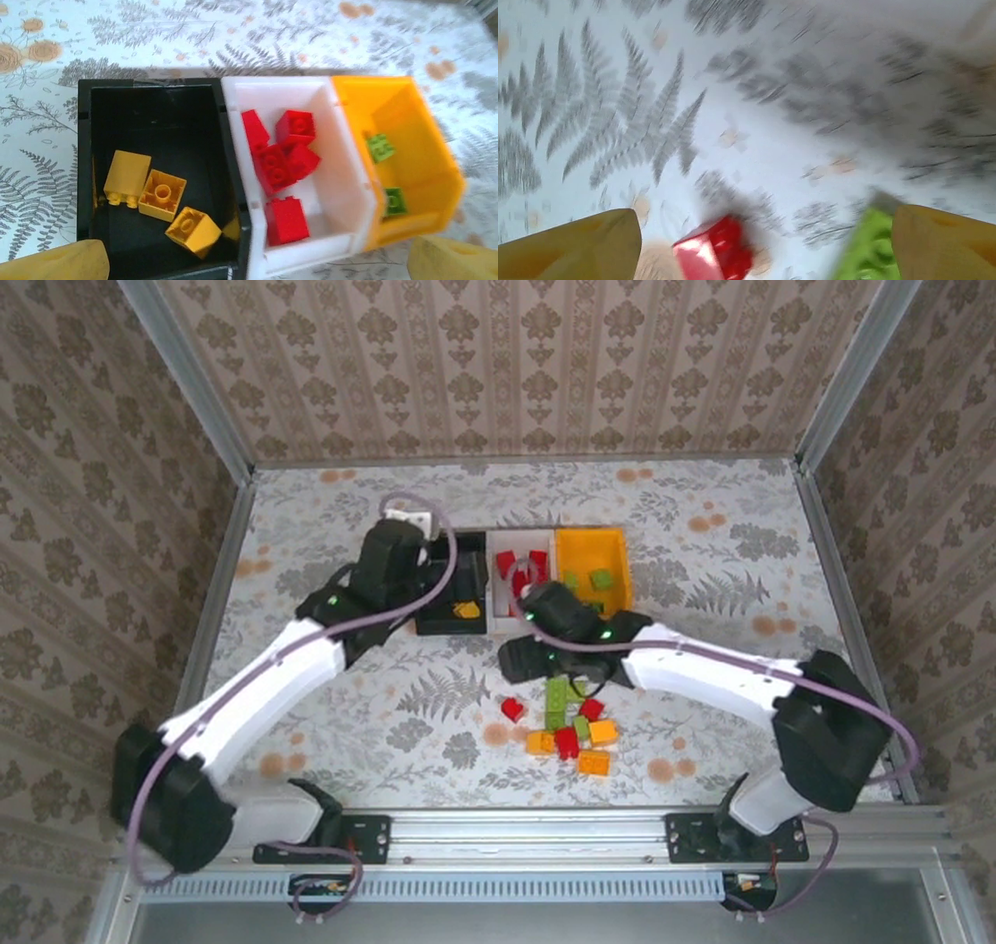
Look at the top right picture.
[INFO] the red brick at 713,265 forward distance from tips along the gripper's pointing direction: 41 millimetres
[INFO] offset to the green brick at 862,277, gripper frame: Right: 46 millimetres, down: 76 millimetres and forward: 40 millimetres
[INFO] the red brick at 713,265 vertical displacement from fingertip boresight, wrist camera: Down: 68 millimetres
